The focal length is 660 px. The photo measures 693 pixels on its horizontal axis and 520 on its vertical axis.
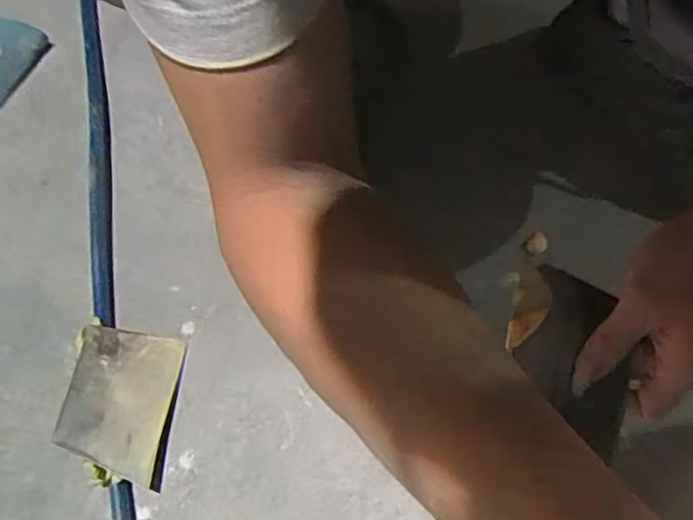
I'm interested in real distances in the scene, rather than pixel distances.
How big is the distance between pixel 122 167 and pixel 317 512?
0.365m

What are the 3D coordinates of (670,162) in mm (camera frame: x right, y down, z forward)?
(266, -80, 535)

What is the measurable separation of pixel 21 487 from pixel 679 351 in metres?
0.458

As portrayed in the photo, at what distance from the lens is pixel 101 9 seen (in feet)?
2.392

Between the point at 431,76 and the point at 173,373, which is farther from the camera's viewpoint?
the point at 431,76

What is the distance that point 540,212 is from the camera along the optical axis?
0.570 metres

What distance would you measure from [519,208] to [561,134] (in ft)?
0.246

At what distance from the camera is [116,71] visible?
69.9 cm

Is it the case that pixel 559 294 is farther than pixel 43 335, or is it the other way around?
pixel 43 335

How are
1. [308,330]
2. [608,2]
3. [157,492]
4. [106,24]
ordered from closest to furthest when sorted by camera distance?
[308,330] < [157,492] < [608,2] < [106,24]

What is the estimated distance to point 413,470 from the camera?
224 mm

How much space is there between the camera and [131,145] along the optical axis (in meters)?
0.651

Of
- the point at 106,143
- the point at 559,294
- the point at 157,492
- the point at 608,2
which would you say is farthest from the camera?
the point at 106,143

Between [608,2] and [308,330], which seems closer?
[308,330]

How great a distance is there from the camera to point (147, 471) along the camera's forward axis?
48.8 cm

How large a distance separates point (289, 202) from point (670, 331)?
21.2 cm

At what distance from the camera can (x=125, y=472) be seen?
484mm

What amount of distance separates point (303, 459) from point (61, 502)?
7.11 inches

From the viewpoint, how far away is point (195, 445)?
500 millimetres

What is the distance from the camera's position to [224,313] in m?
0.551

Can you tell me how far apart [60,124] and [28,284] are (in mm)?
178

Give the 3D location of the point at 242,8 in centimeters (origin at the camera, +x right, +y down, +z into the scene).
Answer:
(-3.6, -9.0, 25.0)

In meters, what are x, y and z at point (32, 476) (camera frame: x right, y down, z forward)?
(-0.231, 0.161, 0.501)
